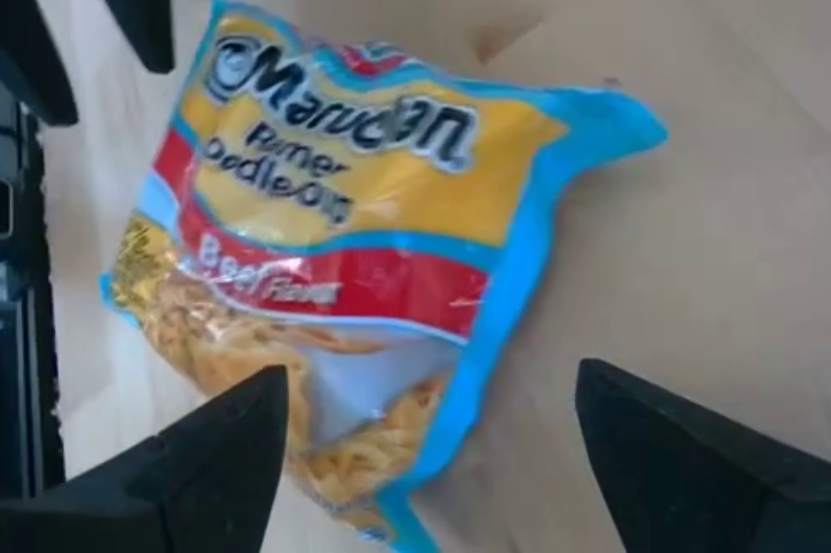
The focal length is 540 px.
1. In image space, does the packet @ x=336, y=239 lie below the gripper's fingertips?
No.
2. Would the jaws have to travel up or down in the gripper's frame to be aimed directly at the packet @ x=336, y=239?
Up.
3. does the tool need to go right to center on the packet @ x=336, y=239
No.
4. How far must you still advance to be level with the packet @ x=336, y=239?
20mm.
